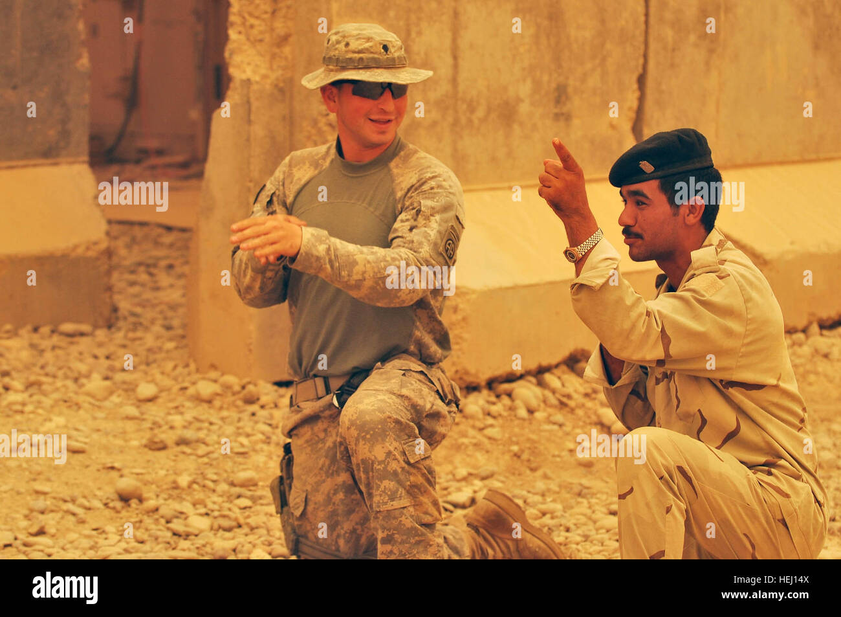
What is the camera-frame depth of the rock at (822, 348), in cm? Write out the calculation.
Opposite edges: (807, 343), (832, 343)
True span across the line of sight ≈ 14.8 cm
Span in the image = 832 - 807 = 25 px
Focal length ≈ 1020 px
Depth = focal length * true span / span in the image = 1020 * 14.8 / 25 = 603.8 cm
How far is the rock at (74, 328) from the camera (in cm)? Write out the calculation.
Opposite edges: (56, 328), (93, 331)
True span across the line of sight ≈ 21.9 cm
Span in the image = sqrt((93 - 56)^2 + (331 - 328)^2) = 37 px
Depth = focal length * true span / span in the image = 1020 * 21.9 / 37 = 603.7 cm
